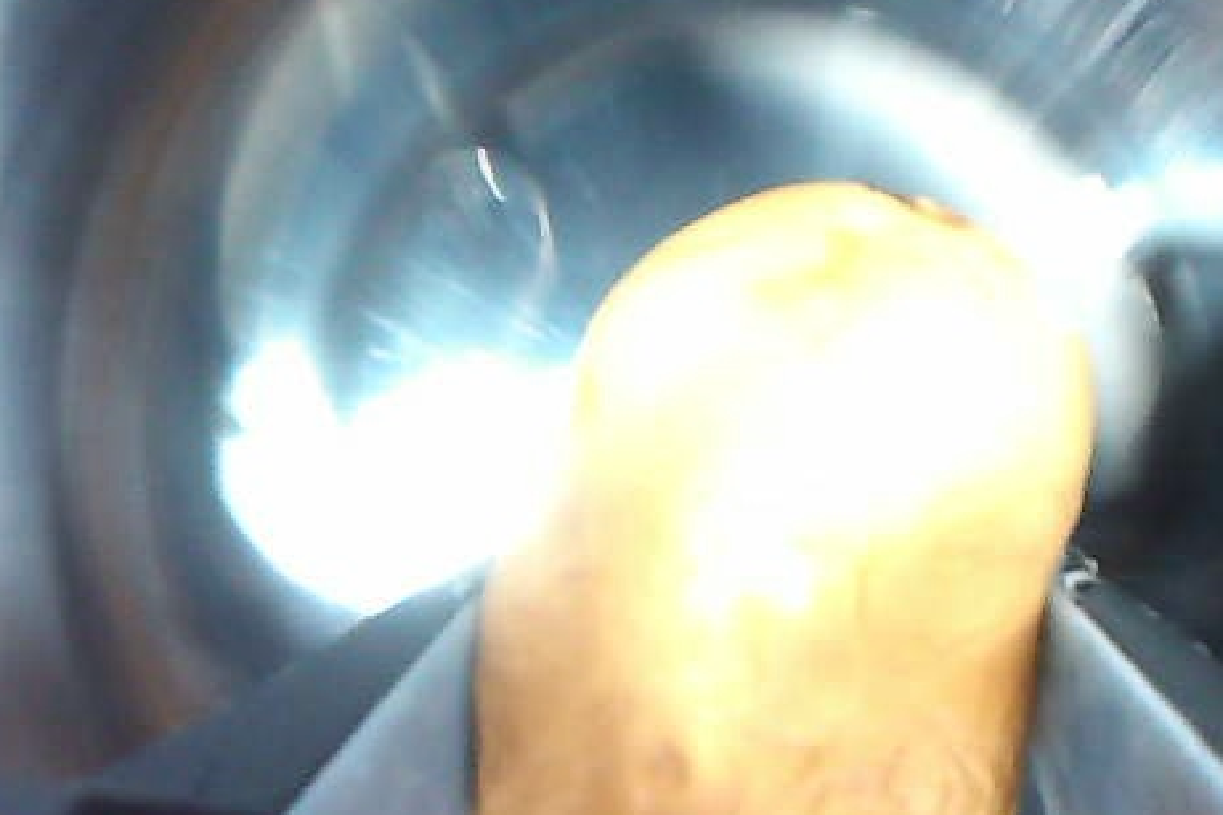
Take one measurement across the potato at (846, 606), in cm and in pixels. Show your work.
Actual size ≈ 4.6 cm
Endpoints: (538, 539), (1033, 648)
Apparent size = √((1033 − 538)² + (648 − 539)²) = 507 px
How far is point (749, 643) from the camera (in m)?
0.095
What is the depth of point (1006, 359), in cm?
10.5
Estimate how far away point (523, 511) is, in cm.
11.0
